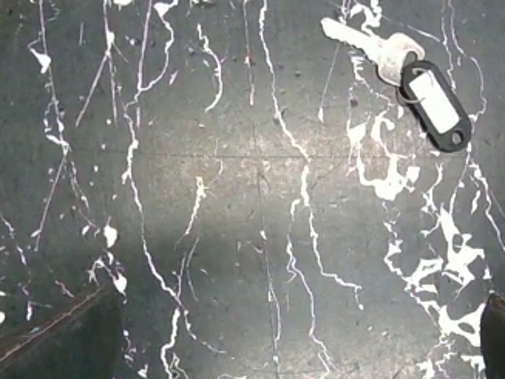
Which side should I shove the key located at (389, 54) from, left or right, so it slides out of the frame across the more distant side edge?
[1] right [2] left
1
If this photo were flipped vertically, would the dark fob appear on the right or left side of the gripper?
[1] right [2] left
1
